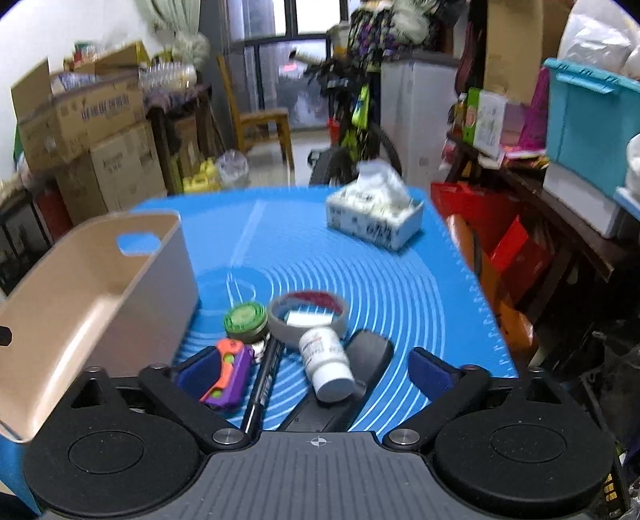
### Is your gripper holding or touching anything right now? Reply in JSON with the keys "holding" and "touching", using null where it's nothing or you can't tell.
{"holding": null, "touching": null}

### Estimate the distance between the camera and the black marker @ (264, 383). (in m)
0.259

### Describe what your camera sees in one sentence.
Your open black gripper is over a blue-covered table with a beige bin, a tissue box, a white bottle, a black remote, a roll of tape and other small items, with cardboard boxes, a bicycle and a wooden chair in the cluttered room behind.

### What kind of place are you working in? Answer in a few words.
A cluttered indoor room

